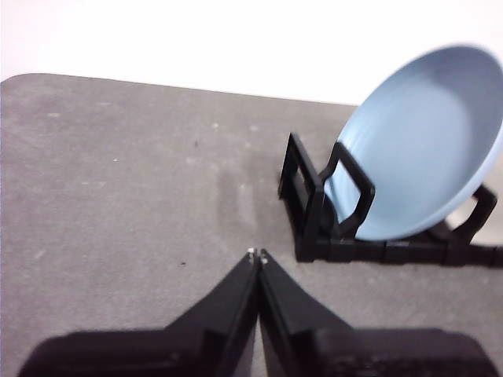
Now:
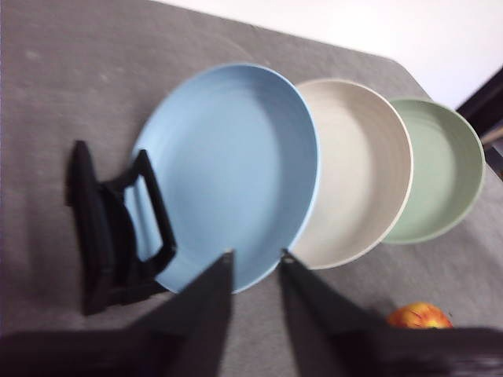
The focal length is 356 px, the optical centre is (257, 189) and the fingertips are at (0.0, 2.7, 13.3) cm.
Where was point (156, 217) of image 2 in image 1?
[353, 181]
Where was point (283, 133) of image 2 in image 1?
[472, 96]
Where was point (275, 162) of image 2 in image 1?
[463, 124]
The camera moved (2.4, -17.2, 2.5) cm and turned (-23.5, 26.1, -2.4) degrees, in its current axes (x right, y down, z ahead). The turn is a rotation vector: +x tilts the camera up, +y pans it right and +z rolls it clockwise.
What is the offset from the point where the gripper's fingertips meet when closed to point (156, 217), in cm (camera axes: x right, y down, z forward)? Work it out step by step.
In image 1: (353, 181)
Lens distortion: small
Corrected for the turn = (353, 181) rotated by (23.5, -26.1, 2.4) degrees = (190, 24)
Parallax in y = 24 - 217 = -193 px
Pixels from centre = 24 - 189 = -165 px
Depth = (focal length · move down - pixels from centre · move ahead) / parallax = (356 · (-17.2) - (-165) · 2.5) / (-193) = (-6123.2 - (-412.5)) / (-193) = -5710.7 / (-193) = 29.6 cm
Right of the camera = (x - centre x) · depth / focal length = (156 - 257) · 29.6 / 356 = -8.4 cm
Down from the camera = (y - centre y) · depth / focal length = (217 - 189) · 29.6 / 356 = 2.3 cm
From the fingertips = (right, down, depth) - fingertips = (-8.4, 2.3, 29.6) - (0.0, 2.7, 13.3) = (-8.4, -0.4, 16.3) cm
Is that point where the fingertips would close? no
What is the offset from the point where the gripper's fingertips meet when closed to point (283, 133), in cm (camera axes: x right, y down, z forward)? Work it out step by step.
In image 1: (472, 96)
Lens distortion: small
Corrected for the turn = (472, 96) rotated by (23.5, -26.1, 2.4) degrees = (314, -52)
Parallax in y = -52 - 133 = -185 px
Pixels from centre = -52 - 189 = -241 px
Depth = (focal length · move down - pixels from centre · move ahead) / parallax = (356 · (-17.2) - (-241) · 2.5) / (-185) = (-6123.2 - (-602.5)) / (-185) = -5520.7 / (-185) = 29.8 cm
Right of the camera = (x - centre x) · depth / focal length = (283 - 257) · 29.8 / 356 = 2.2 cm
Down from the camera = (y - centre y) · depth / focal length = (133 - 189) · 29.8 / 356 = -4.7 cm
From the fingertips = (right, down, depth) - fingertips = (2.2, -4.7, 29.8) - (0.0, 2.7, 13.3) = (2.2, -7.4, 16.5) cm
Is that point where the fingertips would close? no
